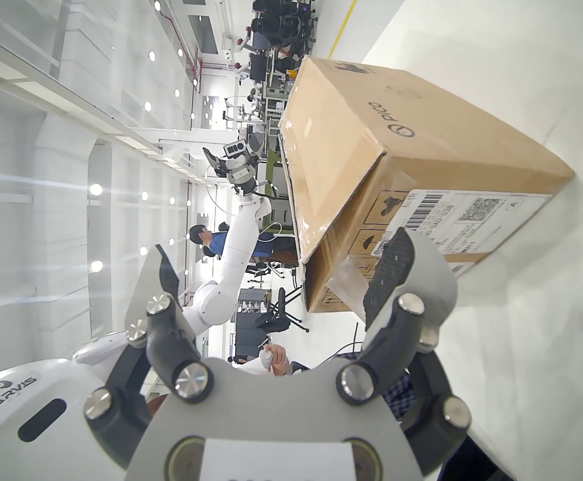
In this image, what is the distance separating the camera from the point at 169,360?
6.4 cm

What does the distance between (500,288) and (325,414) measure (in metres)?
0.24

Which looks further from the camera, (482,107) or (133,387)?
(482,107)

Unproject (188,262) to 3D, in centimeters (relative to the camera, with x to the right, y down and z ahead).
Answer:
(-283.6, 87.7, 644.6)

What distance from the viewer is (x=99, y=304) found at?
4168 mm

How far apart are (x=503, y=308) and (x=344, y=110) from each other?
236mm

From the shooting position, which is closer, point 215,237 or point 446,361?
point 446,361

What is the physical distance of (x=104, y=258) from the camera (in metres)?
4.25

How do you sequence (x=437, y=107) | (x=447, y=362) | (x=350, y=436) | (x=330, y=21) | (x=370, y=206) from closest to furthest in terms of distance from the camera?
(x=350, y=436), (x=370, y=206), (x=437, y=107), (x=447, y=362), (x=330, y=21)

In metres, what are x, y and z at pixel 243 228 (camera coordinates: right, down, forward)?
(-0.114, -0.011, 0.613)

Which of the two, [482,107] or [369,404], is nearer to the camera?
[369,404]

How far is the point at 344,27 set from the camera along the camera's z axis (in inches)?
88.56

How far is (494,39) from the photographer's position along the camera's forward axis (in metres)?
0.19

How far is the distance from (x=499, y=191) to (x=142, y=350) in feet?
0.74

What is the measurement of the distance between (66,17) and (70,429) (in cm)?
514.1

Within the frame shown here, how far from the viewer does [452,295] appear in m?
0.07

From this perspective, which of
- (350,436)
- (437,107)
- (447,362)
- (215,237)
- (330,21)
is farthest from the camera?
(330,21)

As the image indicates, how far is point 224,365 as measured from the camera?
2.50 inches

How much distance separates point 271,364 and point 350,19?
313.3 cm

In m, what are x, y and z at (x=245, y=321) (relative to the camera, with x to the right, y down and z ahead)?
(-0.699, 1.601, 3.914)

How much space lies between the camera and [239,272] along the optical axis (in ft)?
1.95

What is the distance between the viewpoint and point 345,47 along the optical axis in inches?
87.59
